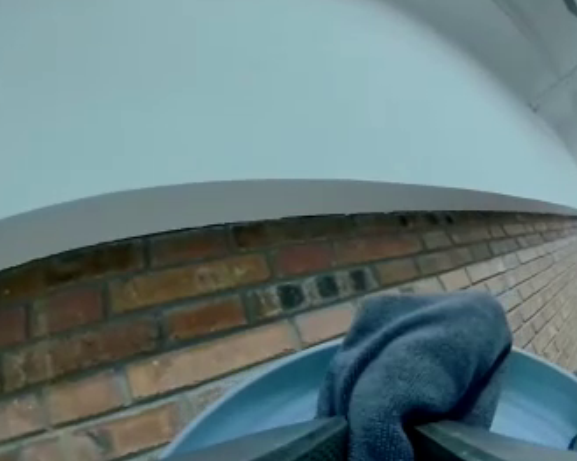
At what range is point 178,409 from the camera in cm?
29.4

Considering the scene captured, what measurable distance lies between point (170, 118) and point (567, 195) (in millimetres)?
1799

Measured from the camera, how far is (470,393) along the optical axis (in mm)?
79

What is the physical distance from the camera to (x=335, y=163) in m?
0.370

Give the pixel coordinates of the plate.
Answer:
[549,395]

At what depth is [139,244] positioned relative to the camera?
40.1 cm

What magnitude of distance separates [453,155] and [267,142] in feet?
1.440

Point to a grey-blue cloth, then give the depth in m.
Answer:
(407, 358), 0.088 m

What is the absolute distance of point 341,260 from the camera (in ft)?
1.563

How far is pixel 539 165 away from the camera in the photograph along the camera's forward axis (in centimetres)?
92.9

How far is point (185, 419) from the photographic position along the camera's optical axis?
0.289 meters

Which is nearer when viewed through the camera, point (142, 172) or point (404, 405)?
point (404, 405)

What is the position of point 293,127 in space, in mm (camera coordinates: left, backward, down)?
(-3, -373, -142)

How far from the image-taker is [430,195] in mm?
482

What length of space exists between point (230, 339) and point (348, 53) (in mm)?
613

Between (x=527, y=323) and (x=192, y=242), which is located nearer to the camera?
(x=192, y=242)

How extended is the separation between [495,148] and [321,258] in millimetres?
726

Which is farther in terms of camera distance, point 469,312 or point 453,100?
point 453,100

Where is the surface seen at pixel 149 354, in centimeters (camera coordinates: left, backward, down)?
(19.1, -32.4, 15.2)
